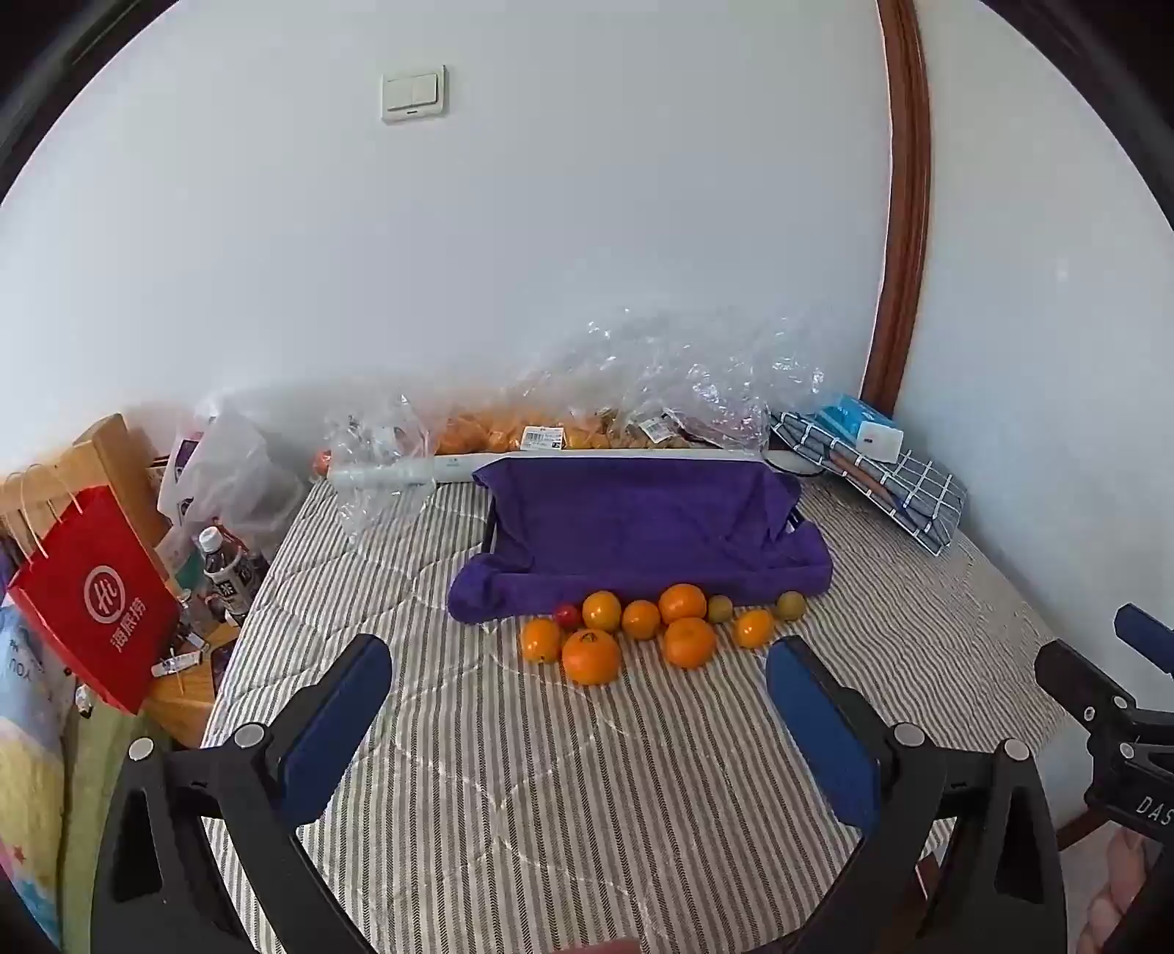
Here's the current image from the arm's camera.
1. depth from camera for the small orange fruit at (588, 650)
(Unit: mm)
312mm.
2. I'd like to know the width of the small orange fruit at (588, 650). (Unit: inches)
Close to 1.7in.
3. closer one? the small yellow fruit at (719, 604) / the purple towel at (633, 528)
The small yellow fruit is closer to the camera.
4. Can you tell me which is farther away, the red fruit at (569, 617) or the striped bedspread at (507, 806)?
The red fruit is further away.
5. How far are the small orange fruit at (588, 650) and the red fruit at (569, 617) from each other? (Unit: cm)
Best guess: 5.0cm.
